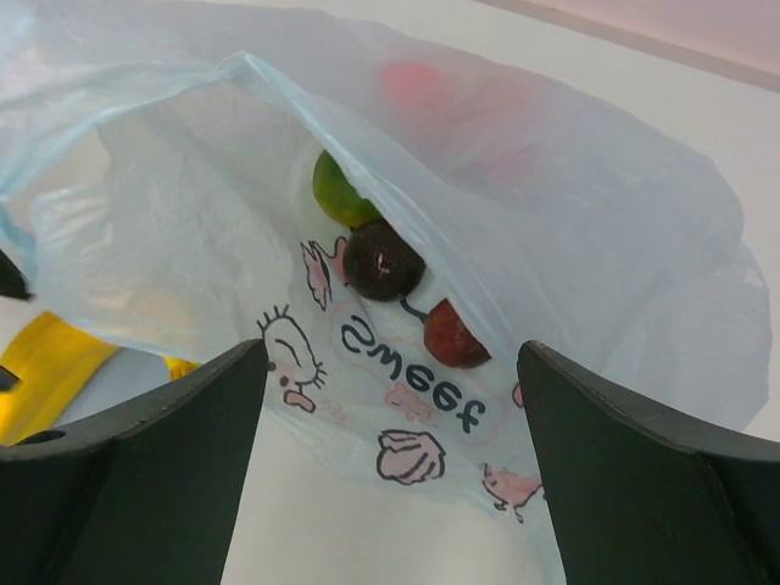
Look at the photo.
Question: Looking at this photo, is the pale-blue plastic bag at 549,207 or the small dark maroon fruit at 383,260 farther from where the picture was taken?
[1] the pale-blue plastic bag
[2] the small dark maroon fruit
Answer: [1] the pale-blue plastic bag

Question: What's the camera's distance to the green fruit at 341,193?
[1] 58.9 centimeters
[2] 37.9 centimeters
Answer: [2] 37.9 centimeters

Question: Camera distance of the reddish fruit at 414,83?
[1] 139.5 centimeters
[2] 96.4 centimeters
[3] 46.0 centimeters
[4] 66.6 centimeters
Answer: [3] 46.0 centimeters

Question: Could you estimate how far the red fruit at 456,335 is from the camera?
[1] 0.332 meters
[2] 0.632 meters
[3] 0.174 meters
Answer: [1] 0.332 meters

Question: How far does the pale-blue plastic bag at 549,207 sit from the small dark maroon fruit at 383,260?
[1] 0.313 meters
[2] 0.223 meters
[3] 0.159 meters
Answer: [3] 0.159 meters

